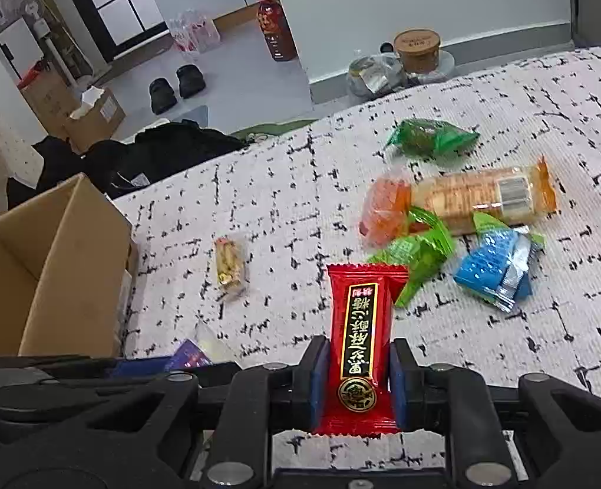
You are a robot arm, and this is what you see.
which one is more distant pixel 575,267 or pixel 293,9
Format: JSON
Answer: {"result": "pixel 293,9"}
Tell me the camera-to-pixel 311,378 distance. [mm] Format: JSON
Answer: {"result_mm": 102}
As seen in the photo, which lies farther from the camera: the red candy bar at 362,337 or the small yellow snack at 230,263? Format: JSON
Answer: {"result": "small yellow snack"}
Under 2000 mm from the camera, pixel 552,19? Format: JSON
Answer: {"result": true}
